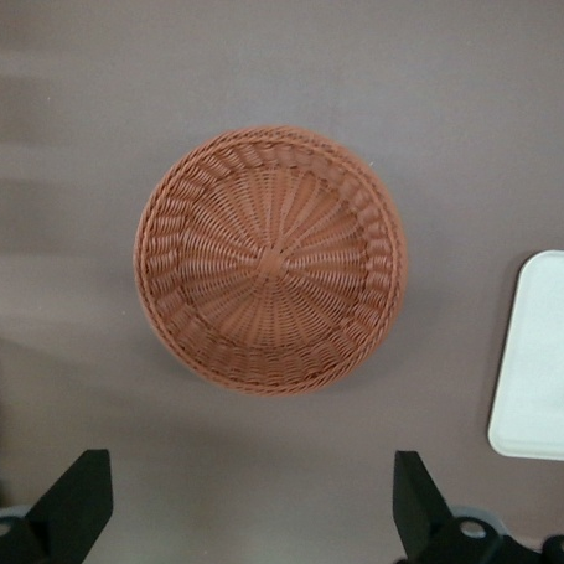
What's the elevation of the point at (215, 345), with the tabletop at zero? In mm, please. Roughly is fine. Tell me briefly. It's 25 millimetres up.
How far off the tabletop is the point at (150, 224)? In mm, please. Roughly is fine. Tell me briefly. It's 53 millimetres up.
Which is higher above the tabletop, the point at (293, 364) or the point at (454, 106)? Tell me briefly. The point at (293, 364) is higher.
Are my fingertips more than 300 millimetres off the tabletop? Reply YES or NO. YES.
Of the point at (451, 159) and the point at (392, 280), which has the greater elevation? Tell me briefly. It's the point at (392, 280).
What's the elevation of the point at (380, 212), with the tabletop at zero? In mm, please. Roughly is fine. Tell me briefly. Its height is 57 millimetres.
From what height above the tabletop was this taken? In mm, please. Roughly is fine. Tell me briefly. It's 565 millimetres up.
